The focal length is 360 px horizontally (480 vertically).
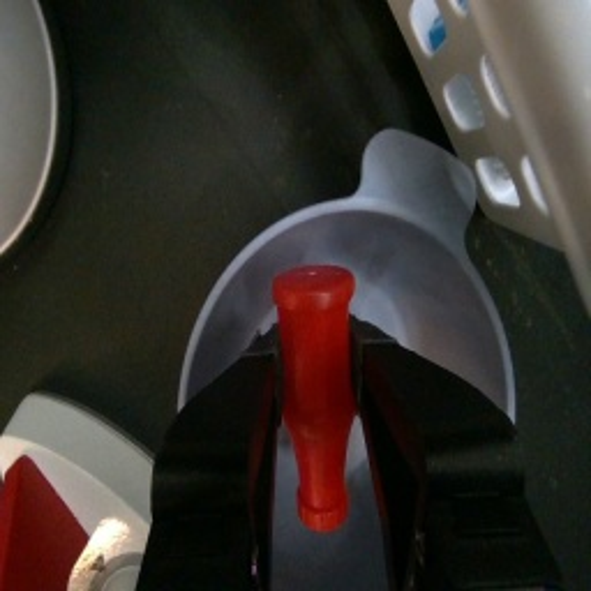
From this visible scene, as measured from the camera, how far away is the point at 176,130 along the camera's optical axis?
166mm

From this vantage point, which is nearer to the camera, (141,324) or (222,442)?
(222,442)

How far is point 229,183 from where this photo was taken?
16.9 centimetres

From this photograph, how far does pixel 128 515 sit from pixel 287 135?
14.6 centimetres

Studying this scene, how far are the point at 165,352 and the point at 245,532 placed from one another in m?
0.12

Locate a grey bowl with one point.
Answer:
(430,312)

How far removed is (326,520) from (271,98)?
134 millimetres

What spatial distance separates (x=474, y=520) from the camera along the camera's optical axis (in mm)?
68

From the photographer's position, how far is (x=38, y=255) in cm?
17.0

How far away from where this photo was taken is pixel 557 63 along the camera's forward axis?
6.2 centimetres

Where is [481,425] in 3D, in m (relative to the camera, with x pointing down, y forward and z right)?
(0.020, 0.074, 0.038)

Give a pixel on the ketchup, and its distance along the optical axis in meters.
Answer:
[308, 391], 0.117 meters

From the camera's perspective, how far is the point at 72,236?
0.556ft

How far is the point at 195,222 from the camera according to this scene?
17.0 cm

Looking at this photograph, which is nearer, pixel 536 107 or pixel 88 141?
pixel 536 107

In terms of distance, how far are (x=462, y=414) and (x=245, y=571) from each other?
0.05 metres

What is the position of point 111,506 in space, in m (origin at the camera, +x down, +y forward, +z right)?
(0.070, 0.158, -0.082)

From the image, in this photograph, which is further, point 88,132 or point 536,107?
point 88,132

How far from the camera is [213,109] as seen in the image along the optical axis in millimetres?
166
